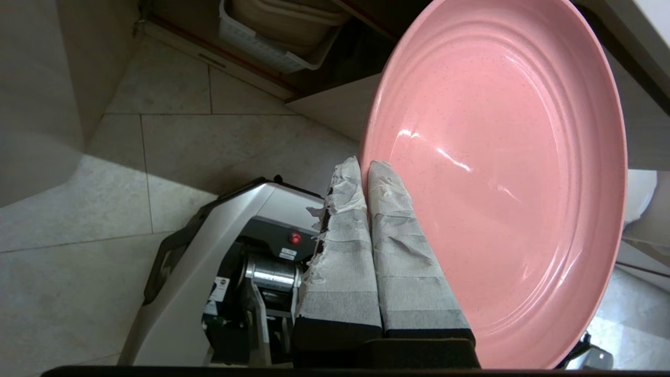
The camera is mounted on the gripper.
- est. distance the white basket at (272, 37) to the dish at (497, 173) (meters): 0.719
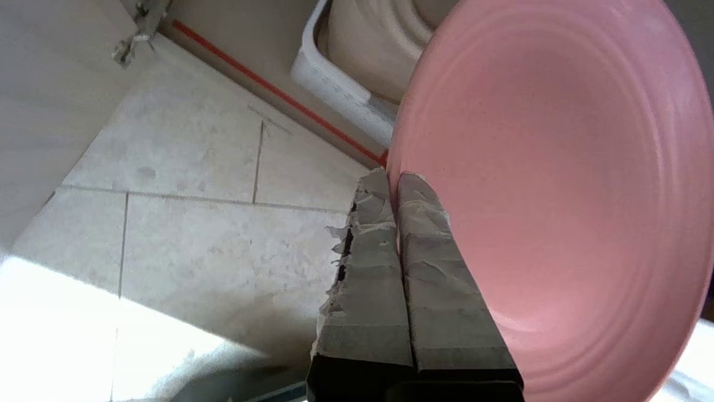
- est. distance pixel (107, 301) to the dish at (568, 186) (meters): 0.633
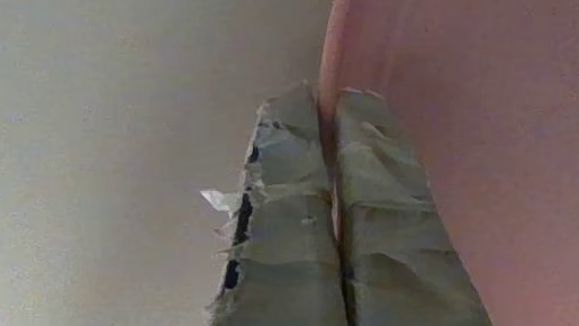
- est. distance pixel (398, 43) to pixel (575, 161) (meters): 0.054
